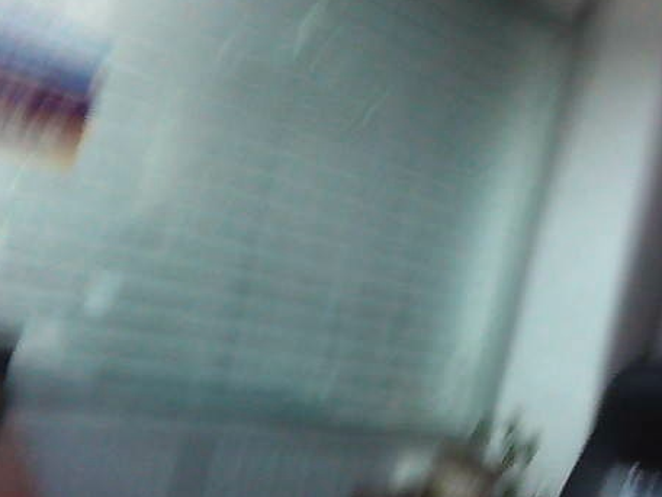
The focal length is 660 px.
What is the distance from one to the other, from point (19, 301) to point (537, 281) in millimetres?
1169

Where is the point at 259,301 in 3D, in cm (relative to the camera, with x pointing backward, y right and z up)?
(-150.2, -16.2, -12.1)

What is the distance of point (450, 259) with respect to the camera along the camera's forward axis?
1.693 meters

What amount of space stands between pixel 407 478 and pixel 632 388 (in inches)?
25.24

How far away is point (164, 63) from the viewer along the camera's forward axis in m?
1.393

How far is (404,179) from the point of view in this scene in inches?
63.82

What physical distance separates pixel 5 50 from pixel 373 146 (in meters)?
0.769

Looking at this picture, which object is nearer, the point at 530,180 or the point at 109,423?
the point at 109,423

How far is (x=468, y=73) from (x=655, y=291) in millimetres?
693

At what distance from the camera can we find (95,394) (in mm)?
1377

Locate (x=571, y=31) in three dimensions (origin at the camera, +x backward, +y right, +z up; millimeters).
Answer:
(-1760, 641, 579)

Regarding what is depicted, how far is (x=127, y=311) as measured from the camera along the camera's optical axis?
1407 millimetres

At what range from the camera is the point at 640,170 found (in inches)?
56.86

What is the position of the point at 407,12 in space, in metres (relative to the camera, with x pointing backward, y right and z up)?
(-1.566, 0.179, 0.550)

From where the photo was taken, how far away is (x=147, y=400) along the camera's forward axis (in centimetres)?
141.2

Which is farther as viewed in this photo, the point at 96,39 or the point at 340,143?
the point at 340,143

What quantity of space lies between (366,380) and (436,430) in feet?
0.823

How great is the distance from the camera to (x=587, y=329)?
1.474m

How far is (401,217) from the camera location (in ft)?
5.338

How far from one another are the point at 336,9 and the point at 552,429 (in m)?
1.073
